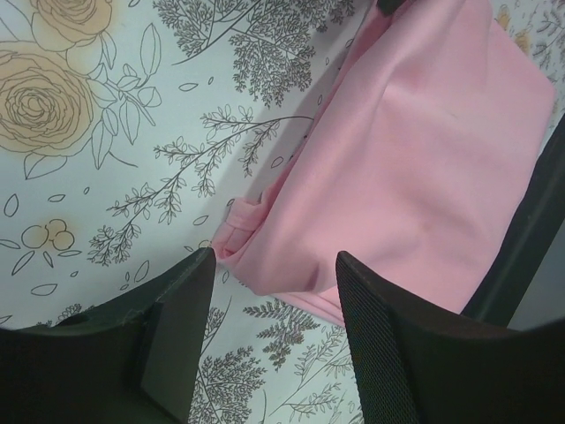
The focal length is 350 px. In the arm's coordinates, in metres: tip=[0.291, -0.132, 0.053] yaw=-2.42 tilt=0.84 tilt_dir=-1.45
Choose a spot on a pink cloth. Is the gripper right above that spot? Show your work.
Pink cloth: pixel (409, 177)
Where the gripper would land: (272, 257)
Error right in the picture ≈ 0.093 m
Error up in the picture ≈ 0.029 m
Picture right, in the arm's axes = (cos(yaw), sin(yaw)) = (cos(-2.42), sin(-2.42)) = (-0.751, -0.661)
Picture up, in the arm's axes = (-sin(yaw), cos(yaw)) = (0.661, -0.751)
Move = error right × picture right + error up × picture up = 0.093 × (-0.751, -0.661) + 0.029 × (0.661, -0.751) = (-0.051, -0.083) m
Target = tip + move = (0.291, -0.132) + (-0.051, -0.083) = (0.240, -0.215) m
Distance to move = √((-0.051)² + (-0.083)²) = 0.097 m
Lined up (within 0.02 m)? 0.097 ≥ 0.02, so no
